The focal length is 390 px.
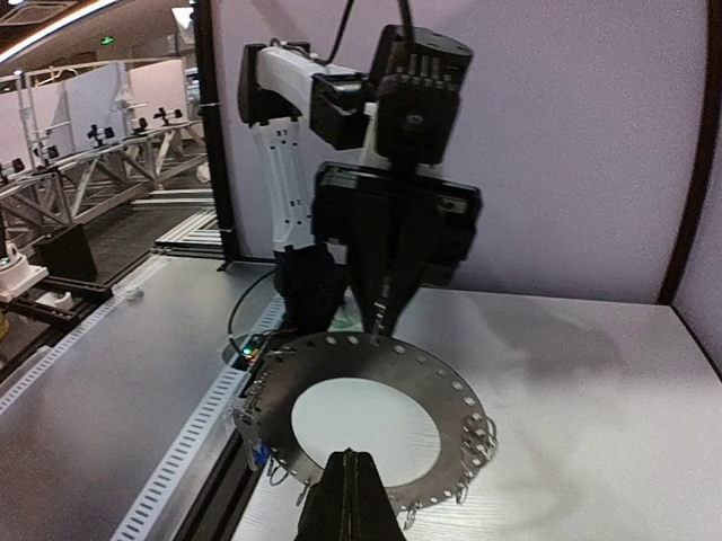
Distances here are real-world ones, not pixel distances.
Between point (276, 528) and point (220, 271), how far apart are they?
2.019 ft

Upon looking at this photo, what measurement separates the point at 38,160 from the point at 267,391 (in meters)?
4.06

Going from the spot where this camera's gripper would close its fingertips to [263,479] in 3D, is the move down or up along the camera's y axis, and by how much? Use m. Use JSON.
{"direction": "down", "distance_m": 0.186}

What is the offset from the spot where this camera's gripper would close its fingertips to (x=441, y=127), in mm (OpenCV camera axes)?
(40, -116, 68)

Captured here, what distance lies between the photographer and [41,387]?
1.602ft

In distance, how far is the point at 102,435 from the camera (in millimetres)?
424

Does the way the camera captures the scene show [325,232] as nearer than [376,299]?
No

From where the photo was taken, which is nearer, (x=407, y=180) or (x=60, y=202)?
(x=407, y=180)

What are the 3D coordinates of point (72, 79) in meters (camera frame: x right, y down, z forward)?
(-3.088, -2.131, 3.145)

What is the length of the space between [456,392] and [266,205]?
28.16 inches

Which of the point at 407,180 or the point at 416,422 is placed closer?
the point at 416,422

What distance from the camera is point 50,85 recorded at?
2.89 m

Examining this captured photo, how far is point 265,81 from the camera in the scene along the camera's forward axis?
1.418 ft

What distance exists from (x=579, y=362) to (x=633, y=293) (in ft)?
1.09

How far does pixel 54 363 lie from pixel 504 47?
0.98 metres

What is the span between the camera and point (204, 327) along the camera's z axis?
0.66m

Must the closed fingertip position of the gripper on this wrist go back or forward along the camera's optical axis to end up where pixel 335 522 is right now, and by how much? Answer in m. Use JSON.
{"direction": "back", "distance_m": 0.031}

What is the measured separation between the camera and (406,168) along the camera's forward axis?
22.2 centimetres

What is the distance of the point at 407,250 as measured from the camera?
198 millimetres

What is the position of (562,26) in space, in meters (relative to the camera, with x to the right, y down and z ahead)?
(0.371, -0.431, 0.514)

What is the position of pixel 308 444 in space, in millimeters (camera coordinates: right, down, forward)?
(-19, 76, 158)

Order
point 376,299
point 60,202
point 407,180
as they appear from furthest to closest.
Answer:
point 60,202 → point 407,180 → point 376,299

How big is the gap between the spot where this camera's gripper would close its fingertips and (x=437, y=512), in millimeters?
333

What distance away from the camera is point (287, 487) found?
1.250 ft

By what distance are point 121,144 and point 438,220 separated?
433.7cm

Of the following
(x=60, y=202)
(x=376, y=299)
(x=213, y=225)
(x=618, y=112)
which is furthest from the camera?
(x=60, y=202)

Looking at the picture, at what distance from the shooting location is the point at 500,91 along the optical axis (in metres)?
0.60
